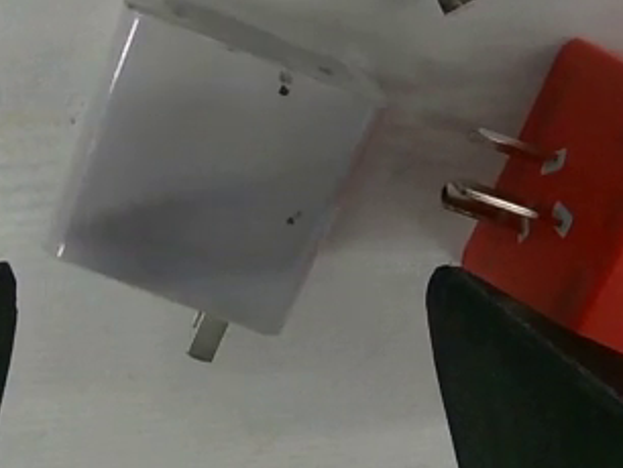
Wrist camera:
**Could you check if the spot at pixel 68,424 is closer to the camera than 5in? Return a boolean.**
False

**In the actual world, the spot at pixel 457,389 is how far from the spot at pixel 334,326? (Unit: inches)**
2.8

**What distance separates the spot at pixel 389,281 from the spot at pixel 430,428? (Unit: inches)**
1.8

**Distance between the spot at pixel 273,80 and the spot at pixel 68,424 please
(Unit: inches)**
4.7

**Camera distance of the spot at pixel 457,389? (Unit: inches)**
5.3

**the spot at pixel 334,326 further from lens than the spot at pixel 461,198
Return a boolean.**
True

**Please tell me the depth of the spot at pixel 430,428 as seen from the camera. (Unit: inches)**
8.6

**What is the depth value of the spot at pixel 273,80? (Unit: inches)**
5.9

